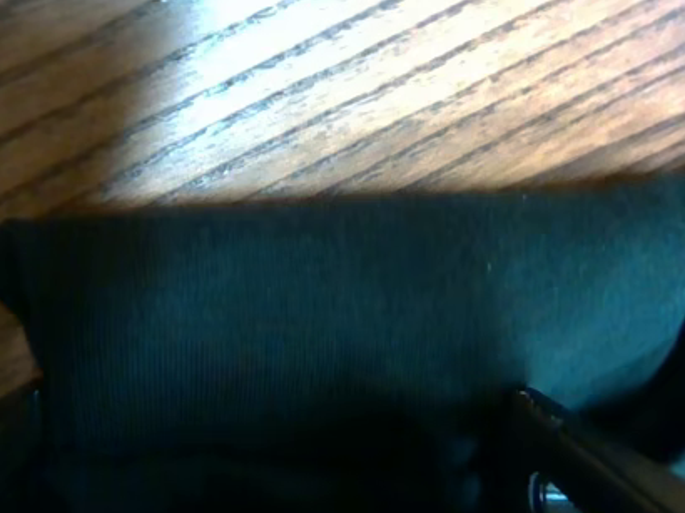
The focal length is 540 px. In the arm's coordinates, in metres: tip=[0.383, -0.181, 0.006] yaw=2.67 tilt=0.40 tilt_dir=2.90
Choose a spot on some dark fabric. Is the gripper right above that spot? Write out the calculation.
Dark fabric: pixel (286, 346)
Going straight down, the gripper lands at: (280, 407)
Gap right in the picture ≈ -0.002 m
Gap up in the picture ≈ 0.017 m
Picture right, in the arm's axes = (cos(yaw), sin(yaw)) = (cos(2.67), sin(2.67)) = (-0.891, 0.454)
Picture up, in the arm's axes = (-sin(yaw), cos(yaw)) = (-0.454, -0.891)
Move = gap right * picture right + gap up * picture up = -0.002 * (-0.891, 0.454) + 0.017 * (-0.454, -0.891) = (-0.006, -0.016) m
New position = tip + move = (0.383, -0.181) + (-0.006, -0.016) = (0.377, -0.197) m
Length of the move = sqrt((-0.006)^2 + (-0.016)^2) = 0.017 m
Lined up (within 0.02 m)? 0.017 < 0.02, so yes
